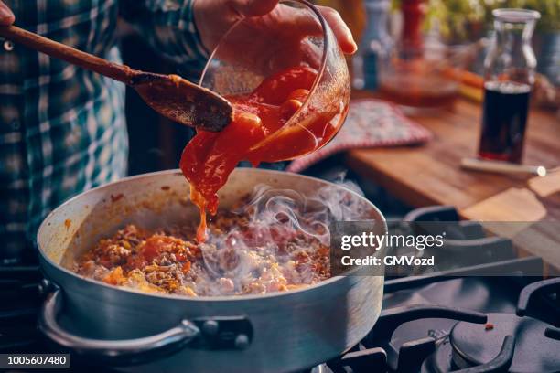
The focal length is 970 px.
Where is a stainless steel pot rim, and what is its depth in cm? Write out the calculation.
Pixel: (182, 296)
Edges: (39, 247), (385, 230)
Size in the image = sqrt((385 - 39)^2 + (247 - 230)^2) = 346 px
Physical size: about 25.5 cm
Depth = focal length * physical size / size in the image = 970 * 25.5 / 346 = 71.5 cm
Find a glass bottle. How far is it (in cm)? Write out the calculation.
Pixel: (508, 84)
Edges: (499, 159), (517, 9)
Size in the image = sqrt((517 - 499)^2 + (159 - 9)^2) = 151 px
Physical size: about 18.1 cm
Depth = focal length * physical size / size in the image = 970 * 18.1 / 151 = 116.3 cm
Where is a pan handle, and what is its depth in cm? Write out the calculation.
Pixel: (146, 345)
Edges: (42, 332), (251, 339)
Size in the image = sqrt((251 - 42)^2 + (339 - 332)^2) = 209 px
Physical size: about 14.8 cm
Depth = focal length * physical size / size in the image = 970 * 14.8 / 209 = 68.7 cm
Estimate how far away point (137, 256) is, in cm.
87.6
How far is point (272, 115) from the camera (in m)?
0.810
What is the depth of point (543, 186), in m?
1.116
